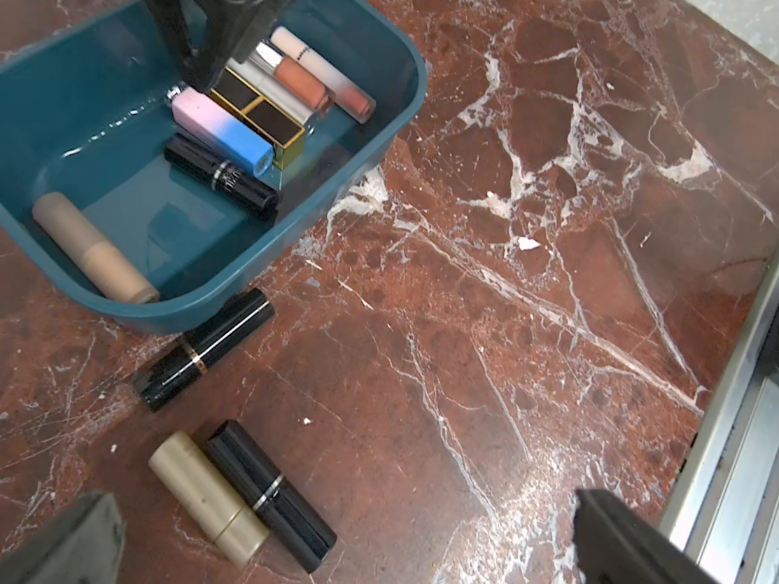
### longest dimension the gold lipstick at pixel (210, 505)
About 0.065 metres, I think.

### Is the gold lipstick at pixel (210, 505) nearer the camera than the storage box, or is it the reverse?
Looks like the gold lipstick.

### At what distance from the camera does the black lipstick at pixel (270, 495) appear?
0.225 metres.

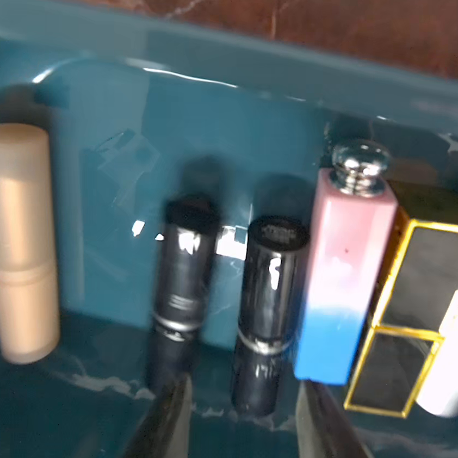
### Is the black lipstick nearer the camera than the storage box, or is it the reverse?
Looks like the storage box.

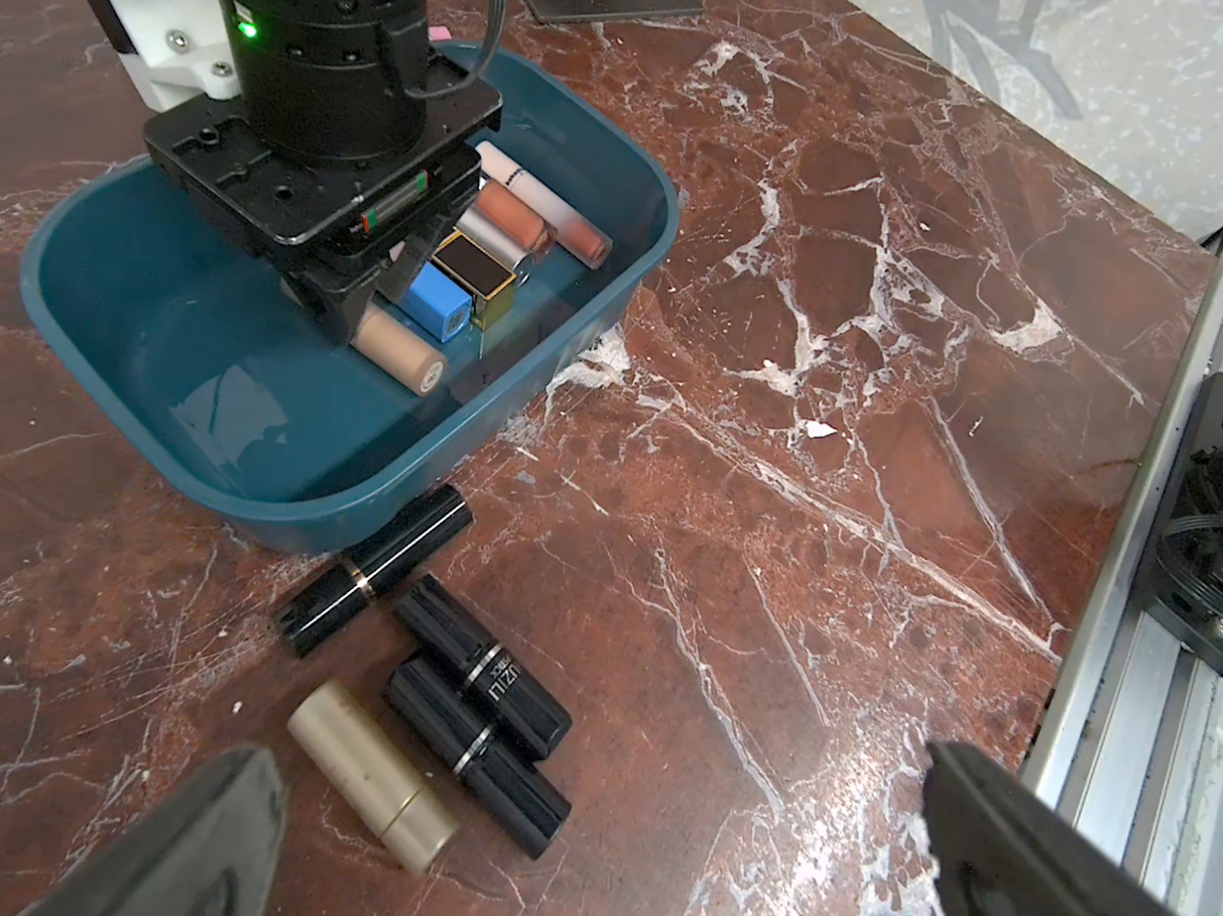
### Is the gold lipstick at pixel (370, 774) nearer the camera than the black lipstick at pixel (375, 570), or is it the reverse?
Looks like the gold lipstick.

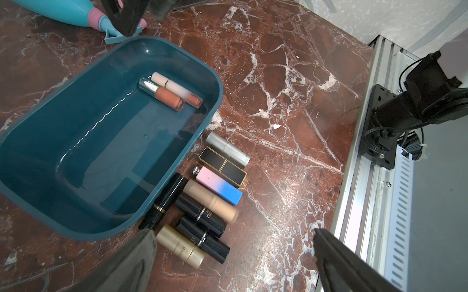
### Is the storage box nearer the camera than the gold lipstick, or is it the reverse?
Looks like the gold lipstick.

